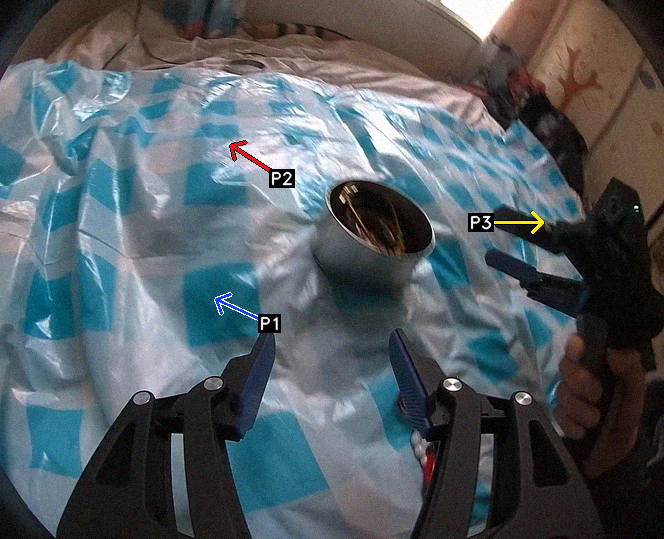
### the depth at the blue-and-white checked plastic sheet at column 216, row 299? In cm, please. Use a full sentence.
From the lens, the blue-and-white checked plastic sheet at column 216, row 299 is about 16.3 cm away.

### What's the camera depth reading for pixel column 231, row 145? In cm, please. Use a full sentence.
Pixel column 231, row 145 sits 23.5 cm from the camera.

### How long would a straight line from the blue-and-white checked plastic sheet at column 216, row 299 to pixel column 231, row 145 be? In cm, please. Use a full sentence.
The segment joining the blue-and-white checked plastic sheet at column 216, row 299 and pixel column 231, row 145 has a length of 17.0 cm.

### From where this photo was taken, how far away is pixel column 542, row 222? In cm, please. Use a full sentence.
Pixel column 542, row 222 is at a depth of 11.5 cm.

